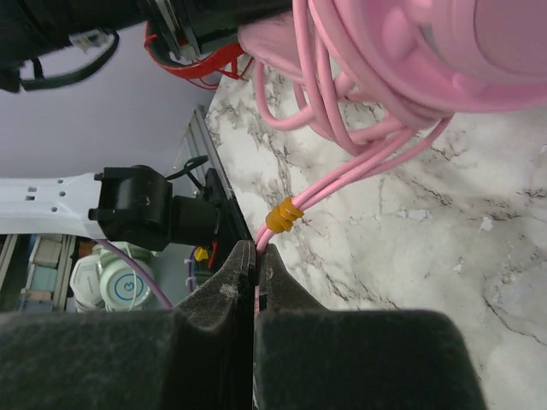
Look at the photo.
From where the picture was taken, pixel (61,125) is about 0.592 meters away.
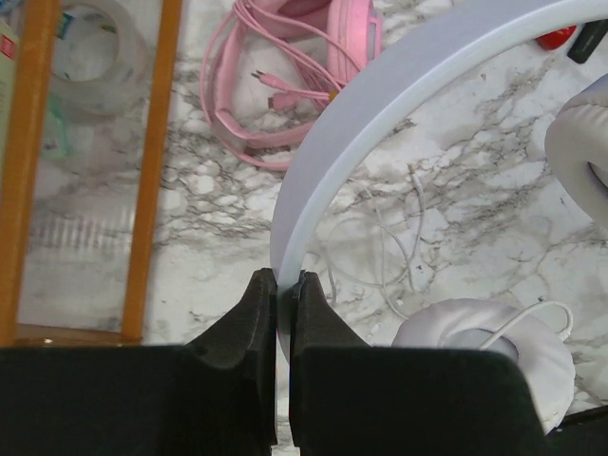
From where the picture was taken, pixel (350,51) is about 0.343 meters away.
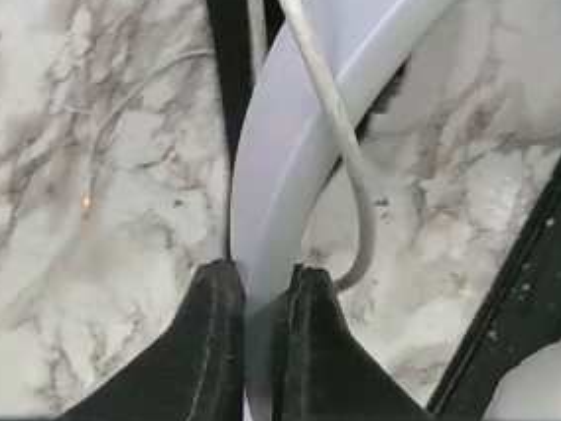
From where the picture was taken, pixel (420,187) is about 0.531 meters away.
